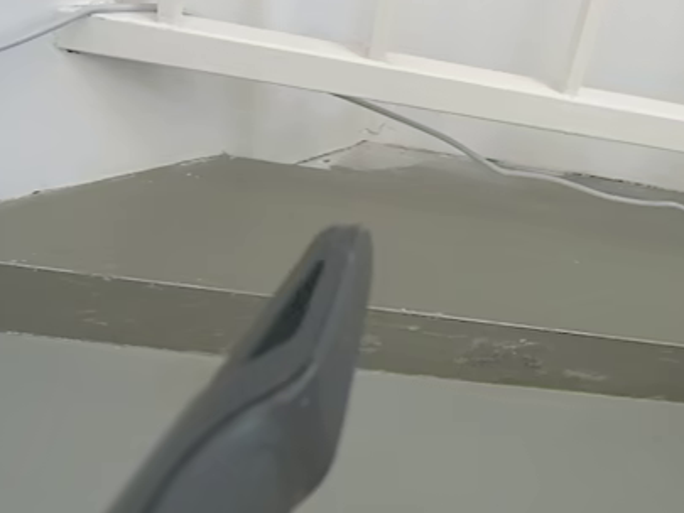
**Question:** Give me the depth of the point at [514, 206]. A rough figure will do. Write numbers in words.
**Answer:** nine hundred fifty-two millimetres

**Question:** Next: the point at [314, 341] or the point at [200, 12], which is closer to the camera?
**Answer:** the point at [314, 341]

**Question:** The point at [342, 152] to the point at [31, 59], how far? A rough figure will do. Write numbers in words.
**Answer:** three hundred eighty-seven millimetres

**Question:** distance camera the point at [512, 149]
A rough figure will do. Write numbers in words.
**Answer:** one thousand forty-one millimetres

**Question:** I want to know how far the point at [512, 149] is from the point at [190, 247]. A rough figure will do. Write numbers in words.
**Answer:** four hundred forty millimetres

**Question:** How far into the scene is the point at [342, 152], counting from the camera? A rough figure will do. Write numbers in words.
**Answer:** one thousand forty-eight millimetres

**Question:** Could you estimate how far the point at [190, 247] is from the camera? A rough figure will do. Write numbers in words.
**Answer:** eight hundred sixteen millimetres

